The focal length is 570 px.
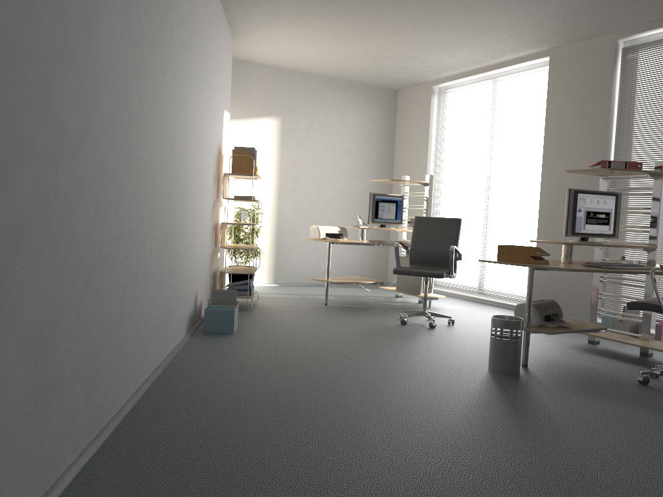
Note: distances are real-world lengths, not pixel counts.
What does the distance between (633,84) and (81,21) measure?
540cm

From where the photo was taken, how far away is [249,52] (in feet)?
23.5

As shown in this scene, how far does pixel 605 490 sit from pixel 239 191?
6.15 meters

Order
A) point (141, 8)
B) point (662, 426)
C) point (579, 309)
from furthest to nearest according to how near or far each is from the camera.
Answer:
point (579, 309), point (662, 426), point (141, 8)

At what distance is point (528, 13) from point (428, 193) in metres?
2.27

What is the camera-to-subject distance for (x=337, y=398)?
3.15 m

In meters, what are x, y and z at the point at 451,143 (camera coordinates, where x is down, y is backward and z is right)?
(-1.44, -7.90, 1.65)

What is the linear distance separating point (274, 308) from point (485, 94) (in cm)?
403

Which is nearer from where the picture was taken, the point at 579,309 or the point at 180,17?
the point at 180,17

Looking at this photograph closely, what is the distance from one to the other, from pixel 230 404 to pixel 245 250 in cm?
429

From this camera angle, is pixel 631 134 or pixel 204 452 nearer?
pixel 204 452

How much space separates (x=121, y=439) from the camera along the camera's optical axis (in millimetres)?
2442

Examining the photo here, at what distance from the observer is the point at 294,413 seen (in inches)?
113

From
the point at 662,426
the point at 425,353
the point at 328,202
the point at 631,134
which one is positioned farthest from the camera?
the point at 328,202

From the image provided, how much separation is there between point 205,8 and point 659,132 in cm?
431

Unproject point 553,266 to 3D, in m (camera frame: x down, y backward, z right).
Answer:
(0.12, -3.88, 1.50)

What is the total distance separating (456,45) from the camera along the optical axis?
6464 millimetres

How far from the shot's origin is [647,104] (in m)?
5.57

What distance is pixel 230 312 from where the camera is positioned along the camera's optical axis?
469 cm

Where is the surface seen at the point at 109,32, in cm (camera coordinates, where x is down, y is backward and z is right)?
(-88, -233, -90)

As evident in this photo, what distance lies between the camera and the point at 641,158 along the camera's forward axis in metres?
5.61

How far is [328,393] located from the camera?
3.23 m

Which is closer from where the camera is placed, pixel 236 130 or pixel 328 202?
pixel 236 130
